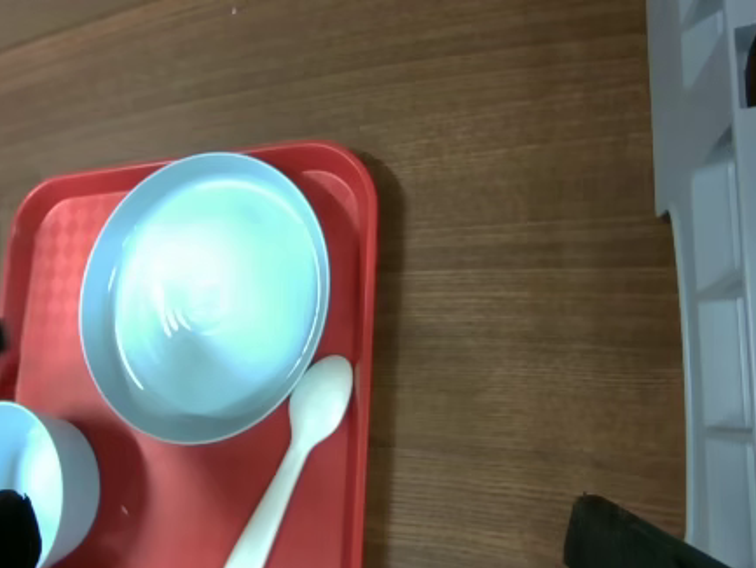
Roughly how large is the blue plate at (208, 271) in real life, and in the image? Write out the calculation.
Physical span ≈ 18.4 cm
Edge pixels: (205, 154), (205, 443)
Apparent span = 443 - 154 = 289 px
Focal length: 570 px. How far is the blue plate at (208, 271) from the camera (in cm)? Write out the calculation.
Distance = focal length · physical span / apparent span = 570 · 18.4 / 289 = 36.3 cm
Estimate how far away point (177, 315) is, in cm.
37.9
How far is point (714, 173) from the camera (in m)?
0.21
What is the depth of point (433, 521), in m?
0.30
